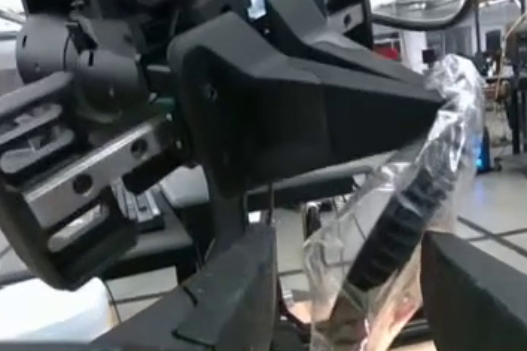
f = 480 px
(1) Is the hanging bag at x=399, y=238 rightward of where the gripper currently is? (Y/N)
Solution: Y
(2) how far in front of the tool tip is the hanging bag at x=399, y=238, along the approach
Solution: about 7 mm
